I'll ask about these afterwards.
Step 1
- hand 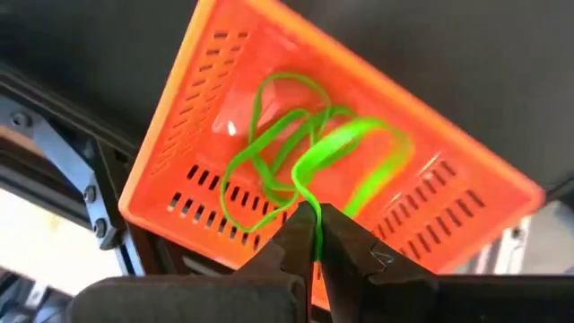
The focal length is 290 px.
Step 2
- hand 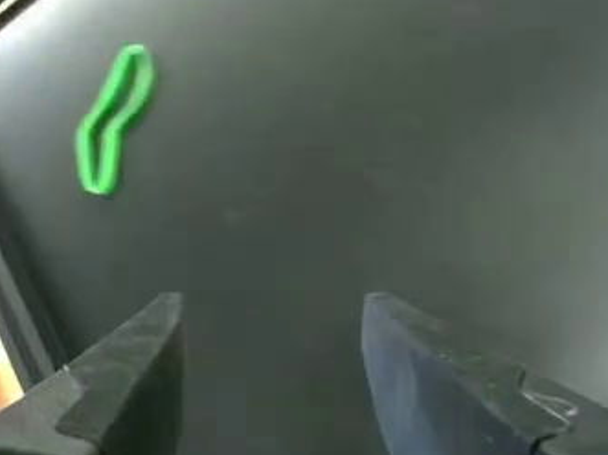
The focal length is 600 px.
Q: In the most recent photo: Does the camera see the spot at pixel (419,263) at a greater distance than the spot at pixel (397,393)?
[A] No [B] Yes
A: [B]
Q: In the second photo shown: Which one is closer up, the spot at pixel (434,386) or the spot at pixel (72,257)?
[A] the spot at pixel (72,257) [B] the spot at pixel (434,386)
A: [B]
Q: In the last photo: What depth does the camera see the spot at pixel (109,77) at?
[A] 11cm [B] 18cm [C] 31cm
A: [C]
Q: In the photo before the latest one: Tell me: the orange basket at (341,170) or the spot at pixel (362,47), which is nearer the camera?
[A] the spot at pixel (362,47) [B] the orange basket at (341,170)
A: [A]
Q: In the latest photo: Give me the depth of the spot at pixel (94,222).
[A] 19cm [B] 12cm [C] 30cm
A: [C]
